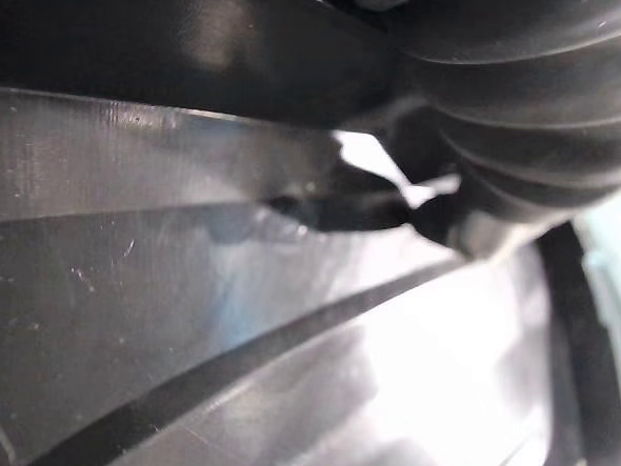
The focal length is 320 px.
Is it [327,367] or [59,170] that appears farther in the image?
[327,367]

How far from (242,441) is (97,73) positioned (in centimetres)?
9.2

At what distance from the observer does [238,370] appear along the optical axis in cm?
8.3

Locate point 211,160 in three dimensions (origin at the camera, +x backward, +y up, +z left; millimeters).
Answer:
(-88, 20, 27)

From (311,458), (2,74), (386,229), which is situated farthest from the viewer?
(386,229)

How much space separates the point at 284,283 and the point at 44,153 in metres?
0.064

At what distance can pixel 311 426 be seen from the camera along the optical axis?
0.305 feet

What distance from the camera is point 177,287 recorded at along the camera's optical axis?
79 millimetres

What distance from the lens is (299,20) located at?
0.066 m

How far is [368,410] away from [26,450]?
8.9cm

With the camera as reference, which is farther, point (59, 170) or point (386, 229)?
point (386, 229)

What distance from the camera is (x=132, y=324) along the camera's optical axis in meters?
0.072

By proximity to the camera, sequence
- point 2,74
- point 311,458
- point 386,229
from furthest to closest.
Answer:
point 386,229, point 311,458, point 2,74

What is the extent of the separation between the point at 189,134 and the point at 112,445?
73mm

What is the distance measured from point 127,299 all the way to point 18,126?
0.134 feet

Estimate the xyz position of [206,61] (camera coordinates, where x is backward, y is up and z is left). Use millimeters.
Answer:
(-72, 38, 23)

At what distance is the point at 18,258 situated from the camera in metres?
0.062

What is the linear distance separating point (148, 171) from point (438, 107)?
6.9 centimetres

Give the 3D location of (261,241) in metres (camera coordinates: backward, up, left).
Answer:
(-0.095, -0.002, 0.014)

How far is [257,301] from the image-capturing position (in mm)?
91

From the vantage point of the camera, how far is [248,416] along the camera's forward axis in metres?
0.082

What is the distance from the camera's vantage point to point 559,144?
68 mm
